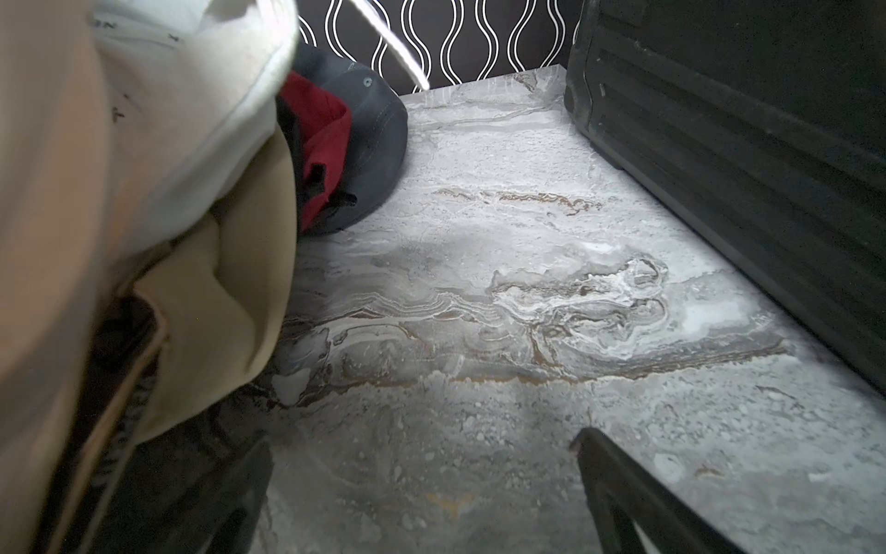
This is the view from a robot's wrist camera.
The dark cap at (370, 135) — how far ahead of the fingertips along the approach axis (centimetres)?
About 21.3 centimetres

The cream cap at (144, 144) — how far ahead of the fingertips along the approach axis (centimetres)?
About 3.1 centimetres

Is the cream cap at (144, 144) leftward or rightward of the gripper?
Left

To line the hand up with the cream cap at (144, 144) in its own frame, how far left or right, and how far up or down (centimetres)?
8.2 centimetres left, 7.9 centimetres up

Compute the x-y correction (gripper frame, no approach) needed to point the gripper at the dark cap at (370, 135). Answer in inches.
2.0 inches left, 2.6 inches up

